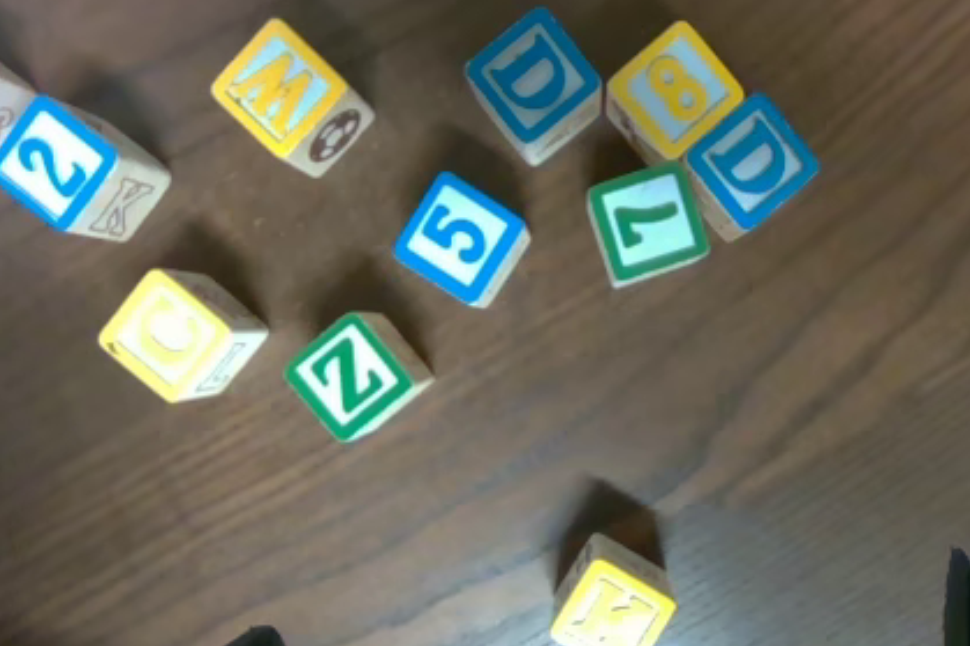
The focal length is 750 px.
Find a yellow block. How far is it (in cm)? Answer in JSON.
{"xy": [276, 86], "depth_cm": 21.9}
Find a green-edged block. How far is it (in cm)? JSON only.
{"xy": [642, 207], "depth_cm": 22.6}
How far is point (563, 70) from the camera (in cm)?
22.2
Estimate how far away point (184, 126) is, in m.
0.250
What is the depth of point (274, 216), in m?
0.253
